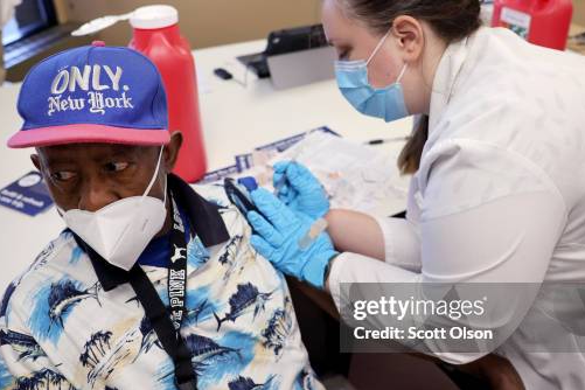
- How far is the black lanyard at (172, 334) to the blue nitrile glove at (286, 239)?
- The distance separating the black lanyard at (172, 334) and the blue nitrile glove at (286, 239) is roughly 26 centimeters.
- What is the depth value of the blue surgical mask at (368, 93)?
- The camera's distance to the blue surgical mask at (368, 93) comes out to 109 centimeters.
- Estimate the camera's range to the red sharps container at (174, 79).
- Seen from the camera, the red sharps container at (174, 79) lies at a depth of 119 centimeters.
- What's the camera's distance to the blue baseball cap at (92, 99)?
- From the viewpoint of this photo, the blue baseball cap at (92, 99) is 85 centimeters away.
- What's the z-distance of the blue nitrile glove at (286, 239) from the camera?
- The blue nitrile glove at (286, 239) has a depth from the camera of 109 centimeters.
- Give me the depth of the white n95 mask at (120, 225).
- Seen from the camera, the white n95 mask at (120, 225) lies at a depth of 88 centimeters.
